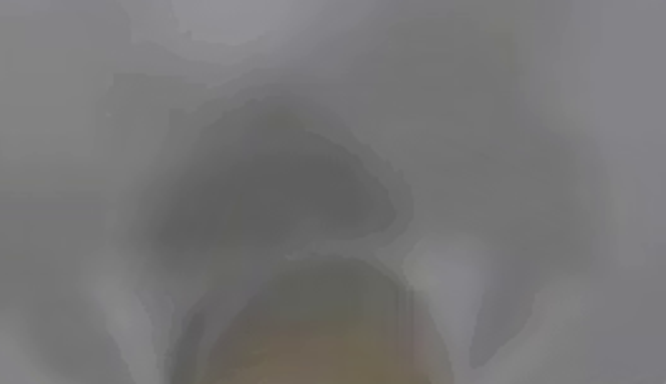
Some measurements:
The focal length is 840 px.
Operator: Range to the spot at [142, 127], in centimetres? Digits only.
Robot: 25.2
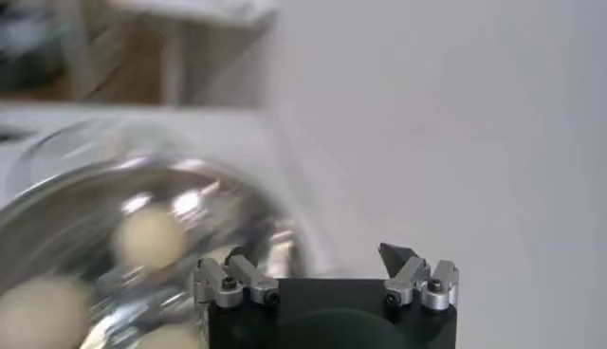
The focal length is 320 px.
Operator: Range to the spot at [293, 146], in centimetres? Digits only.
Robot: 74.4
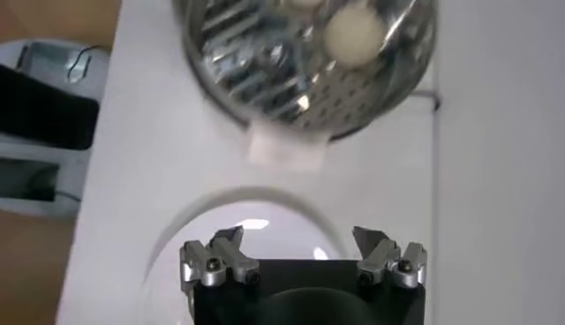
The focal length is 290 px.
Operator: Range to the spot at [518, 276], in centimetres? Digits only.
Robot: 54.3
